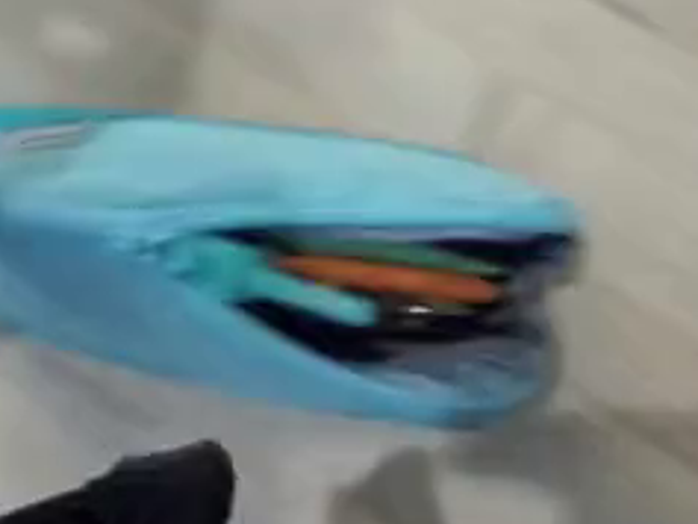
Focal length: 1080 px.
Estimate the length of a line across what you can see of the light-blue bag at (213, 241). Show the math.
Real span: about 8.6 cm
Edge pixels: (192, 377), (232, 124)
Apparent span = sqrt((232 - 192)^2 + (377 - 124)^2) = 256 px
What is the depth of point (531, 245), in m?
0.358
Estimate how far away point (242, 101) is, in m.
0.411
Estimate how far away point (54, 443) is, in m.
0.410
